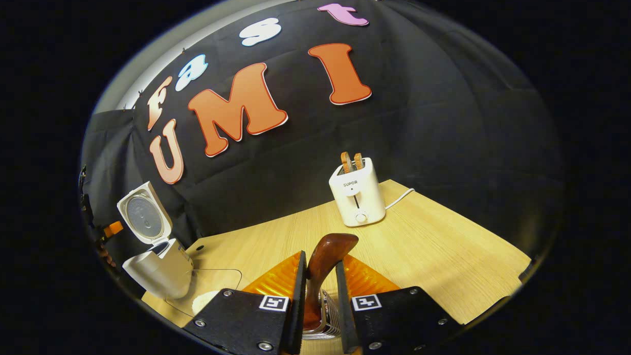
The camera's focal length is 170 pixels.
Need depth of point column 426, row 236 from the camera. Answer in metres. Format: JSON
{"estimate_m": 0.28}

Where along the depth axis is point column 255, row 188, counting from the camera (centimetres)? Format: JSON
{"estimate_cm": 60}

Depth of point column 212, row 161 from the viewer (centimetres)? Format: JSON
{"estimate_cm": 56}

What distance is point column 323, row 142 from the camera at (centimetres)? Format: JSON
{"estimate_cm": 55}

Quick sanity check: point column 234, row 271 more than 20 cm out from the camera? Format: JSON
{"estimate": true}

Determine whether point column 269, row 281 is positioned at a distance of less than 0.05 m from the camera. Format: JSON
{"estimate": false}

